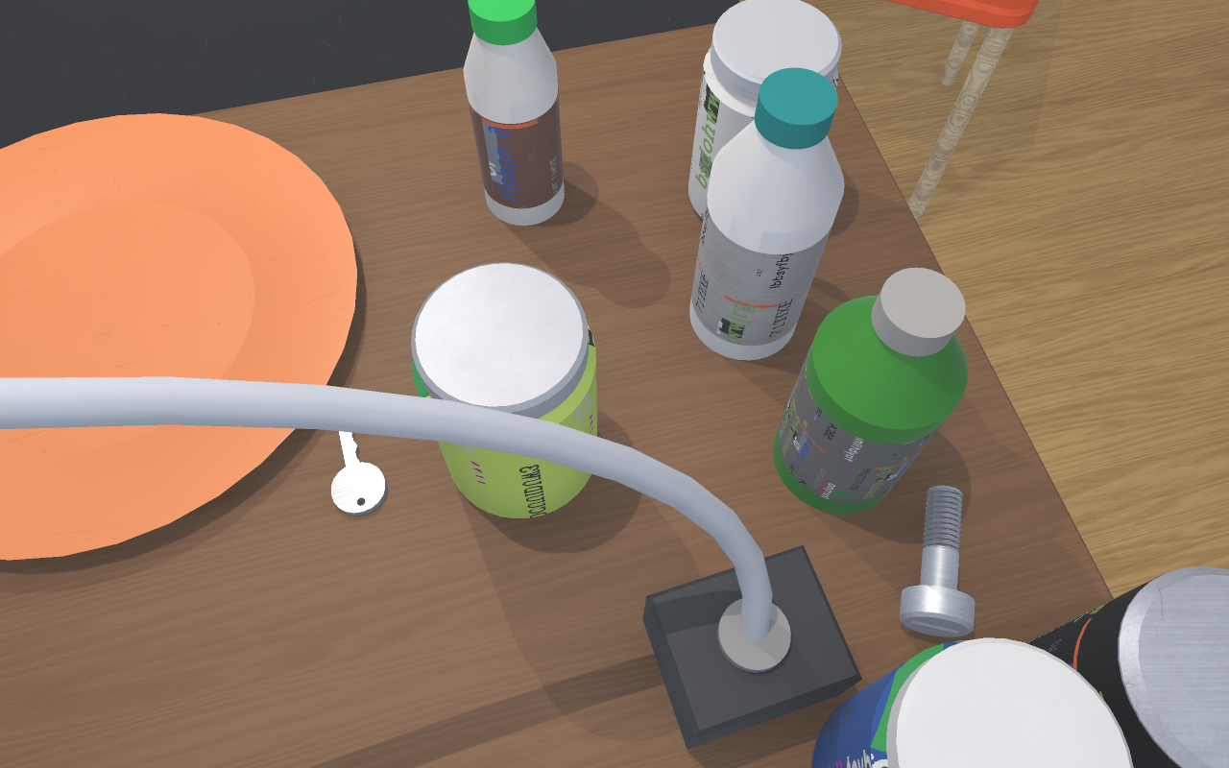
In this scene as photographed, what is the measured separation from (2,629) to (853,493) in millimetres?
384

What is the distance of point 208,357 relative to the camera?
45.6cm

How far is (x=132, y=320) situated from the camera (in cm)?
46.6

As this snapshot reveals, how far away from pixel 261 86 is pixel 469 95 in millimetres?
339

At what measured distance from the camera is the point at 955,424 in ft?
1.467

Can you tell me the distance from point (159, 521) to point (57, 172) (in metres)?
0.235

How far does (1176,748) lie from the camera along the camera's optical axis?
0.276 meters

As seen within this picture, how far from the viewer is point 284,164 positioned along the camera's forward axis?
19.85 inches

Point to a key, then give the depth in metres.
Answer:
(357, 482), 0.425 metres

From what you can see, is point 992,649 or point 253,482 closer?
point 992,649

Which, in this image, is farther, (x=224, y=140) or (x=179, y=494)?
(x=224, y=140)

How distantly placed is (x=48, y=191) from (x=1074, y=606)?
575mm

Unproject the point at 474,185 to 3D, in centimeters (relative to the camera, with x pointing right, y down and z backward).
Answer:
(-8.1, -11.5, -51.6)

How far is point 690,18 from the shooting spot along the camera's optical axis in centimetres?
73.9

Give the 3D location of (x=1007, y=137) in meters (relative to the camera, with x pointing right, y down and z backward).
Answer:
(0.723, -0.453, -1.635)

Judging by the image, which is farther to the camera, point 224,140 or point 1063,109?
point 1063,109

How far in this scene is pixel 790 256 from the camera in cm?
38.4

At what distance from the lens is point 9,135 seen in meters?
0.670
